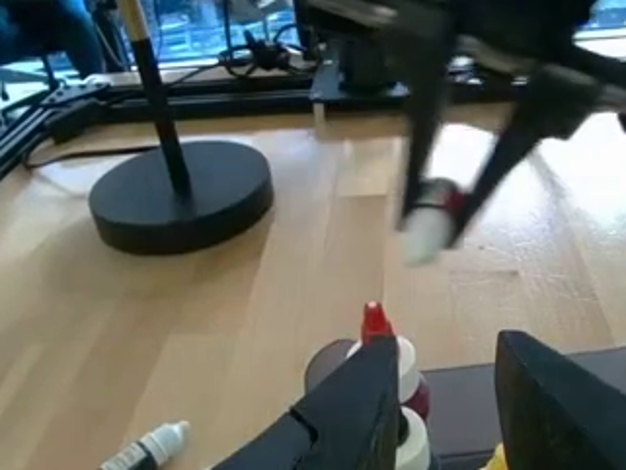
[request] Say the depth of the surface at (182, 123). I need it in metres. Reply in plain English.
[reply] Roughly 0.750 metres from the viewpoint.
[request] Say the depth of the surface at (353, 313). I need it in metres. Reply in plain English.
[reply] Roughly 0.431 metres from the viewpoint.
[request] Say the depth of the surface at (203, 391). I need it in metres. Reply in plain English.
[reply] Roughly 0.387 metres from the viewpoint.
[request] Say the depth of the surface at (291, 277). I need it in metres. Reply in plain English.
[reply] Roughly 0.472 metres from the viewpoint.
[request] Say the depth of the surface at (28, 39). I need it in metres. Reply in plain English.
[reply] Roughly 2.493 metres from the viewpoint.
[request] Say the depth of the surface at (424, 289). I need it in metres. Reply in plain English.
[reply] Roughly 0.442 metres from the viewpoint.
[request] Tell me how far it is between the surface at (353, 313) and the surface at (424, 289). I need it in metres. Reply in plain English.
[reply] It comes to 0.054 metres.
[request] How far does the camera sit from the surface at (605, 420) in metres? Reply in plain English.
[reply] 0.068 metres.
